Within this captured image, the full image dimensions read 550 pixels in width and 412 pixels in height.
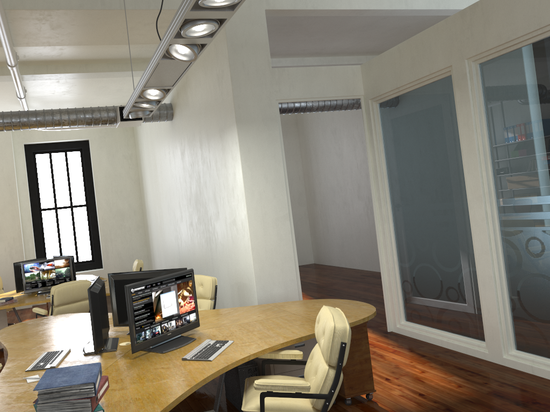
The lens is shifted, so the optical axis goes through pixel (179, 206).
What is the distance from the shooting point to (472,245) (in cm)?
481

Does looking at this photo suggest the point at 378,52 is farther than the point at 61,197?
No

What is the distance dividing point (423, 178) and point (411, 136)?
0.51 meters

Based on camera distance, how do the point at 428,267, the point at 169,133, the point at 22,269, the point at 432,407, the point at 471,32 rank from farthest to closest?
the point at 169,133, the point at 22,269, the point at 428,267, the point at 471,32, the point at 432,407

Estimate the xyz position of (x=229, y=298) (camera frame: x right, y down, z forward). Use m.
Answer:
(0.68, 1.26, 6.50)

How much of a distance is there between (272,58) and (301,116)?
485 cm

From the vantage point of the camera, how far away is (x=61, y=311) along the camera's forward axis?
6.51m

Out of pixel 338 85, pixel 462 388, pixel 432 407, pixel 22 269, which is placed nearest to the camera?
pixel 432 407

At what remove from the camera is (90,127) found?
11037 millimetres

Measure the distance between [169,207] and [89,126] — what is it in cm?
314

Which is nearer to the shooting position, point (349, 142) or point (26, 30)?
point (26, 30)

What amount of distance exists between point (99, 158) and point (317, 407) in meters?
9.93

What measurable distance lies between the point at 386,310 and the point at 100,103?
7.28 metres

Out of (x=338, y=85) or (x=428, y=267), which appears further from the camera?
(x=338, y=85)

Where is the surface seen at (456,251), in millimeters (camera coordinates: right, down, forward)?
(2911, 484, 5016)

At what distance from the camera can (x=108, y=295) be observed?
7.42 m

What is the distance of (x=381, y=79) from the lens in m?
5.74

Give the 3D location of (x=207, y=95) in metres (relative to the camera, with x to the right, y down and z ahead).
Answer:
(0.38, -1.51, 6.50)

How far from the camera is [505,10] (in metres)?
4.13

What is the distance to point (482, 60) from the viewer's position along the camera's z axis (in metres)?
4.46

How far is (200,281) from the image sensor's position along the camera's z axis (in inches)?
224

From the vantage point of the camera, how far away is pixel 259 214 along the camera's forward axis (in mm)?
5640

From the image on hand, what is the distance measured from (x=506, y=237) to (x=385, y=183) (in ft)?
5.51
